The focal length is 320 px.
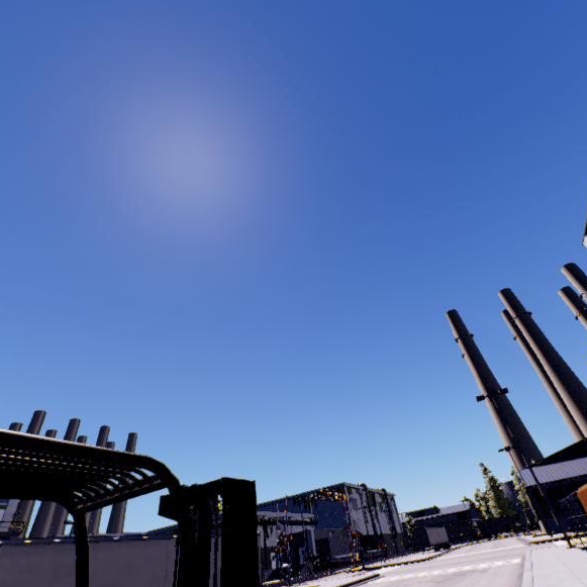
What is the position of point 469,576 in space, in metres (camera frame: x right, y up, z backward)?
(9.43, -15.16, -16.40)

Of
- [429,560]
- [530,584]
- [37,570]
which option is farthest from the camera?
[429,560]

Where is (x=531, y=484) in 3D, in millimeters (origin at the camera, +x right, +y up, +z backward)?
(31859, -25589, -41037)

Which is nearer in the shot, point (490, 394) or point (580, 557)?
point (580, 557)

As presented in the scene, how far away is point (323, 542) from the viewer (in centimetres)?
4925

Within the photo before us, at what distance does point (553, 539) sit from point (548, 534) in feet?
44.9

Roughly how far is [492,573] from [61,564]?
20.2 meters

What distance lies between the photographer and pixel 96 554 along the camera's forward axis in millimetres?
13827

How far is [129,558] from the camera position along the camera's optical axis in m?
14.8

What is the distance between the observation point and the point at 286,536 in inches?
1241

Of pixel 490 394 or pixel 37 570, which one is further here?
pixel 490 394

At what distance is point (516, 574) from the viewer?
14.2 metres

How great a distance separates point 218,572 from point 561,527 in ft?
69.6

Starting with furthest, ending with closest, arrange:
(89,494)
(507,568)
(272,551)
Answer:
1. (272,551)
2. (507,568)
3. (89,494)

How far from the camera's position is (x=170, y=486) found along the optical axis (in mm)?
1693

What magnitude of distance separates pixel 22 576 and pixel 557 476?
181ft

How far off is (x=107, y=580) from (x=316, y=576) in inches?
1427

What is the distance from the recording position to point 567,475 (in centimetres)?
4005

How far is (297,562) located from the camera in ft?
198

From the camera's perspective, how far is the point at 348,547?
2084 inches

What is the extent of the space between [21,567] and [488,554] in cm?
3821

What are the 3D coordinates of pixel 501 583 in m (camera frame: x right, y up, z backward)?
(8.53, -11.88, -12.48)

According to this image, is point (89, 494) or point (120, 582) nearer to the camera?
point (89, 494)
